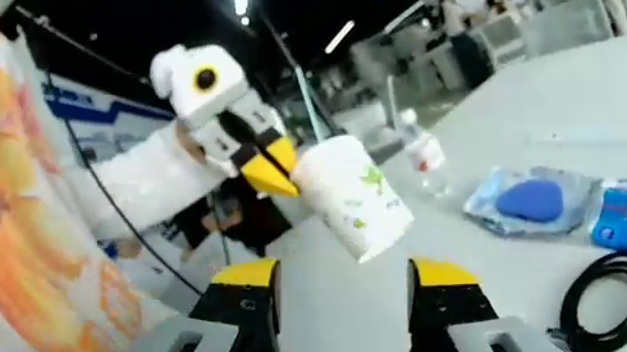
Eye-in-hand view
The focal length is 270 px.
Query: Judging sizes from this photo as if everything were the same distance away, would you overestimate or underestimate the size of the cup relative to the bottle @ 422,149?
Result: overestimate
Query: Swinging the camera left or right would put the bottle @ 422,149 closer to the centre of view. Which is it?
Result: right
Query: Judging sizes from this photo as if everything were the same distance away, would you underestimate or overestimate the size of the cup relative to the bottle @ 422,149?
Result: overestimate
